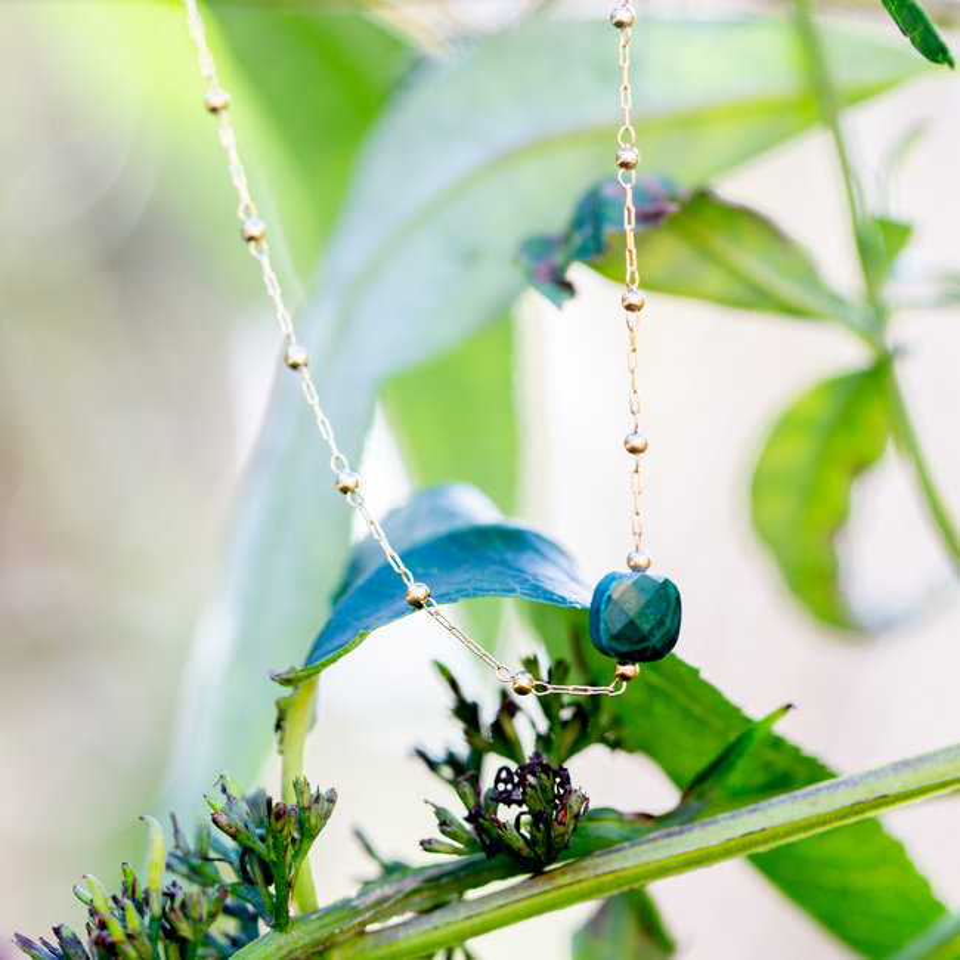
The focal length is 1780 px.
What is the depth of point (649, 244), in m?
0.22
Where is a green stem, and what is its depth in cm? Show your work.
Location: (294, 768)
Endpoints: (294, 688), (303, 910)
Size in pixels = √((303 - 294)² + (910 - 688)²) = 222 px
Real size ≈ 2.2 cm
Depth = focal length × real size / size in pixels = 1780 × 2.2 / 222 = 17.6 cm
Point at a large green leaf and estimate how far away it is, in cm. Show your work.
Location: (461, 284)
Endpoints: (172, 798), (668, 24)
Size in pixels = √((668 - 172)² + (798 - 24)²) = 919 px
Real size ≈ 12.8 cm
Depth = focal length × real size / size in pixels = 1780 × 12.8 / 919 = 24.8 cm
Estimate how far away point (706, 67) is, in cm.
25.0
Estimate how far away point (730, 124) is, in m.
0.25
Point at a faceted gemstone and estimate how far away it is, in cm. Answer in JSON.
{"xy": [635, 616], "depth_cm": 17.9}
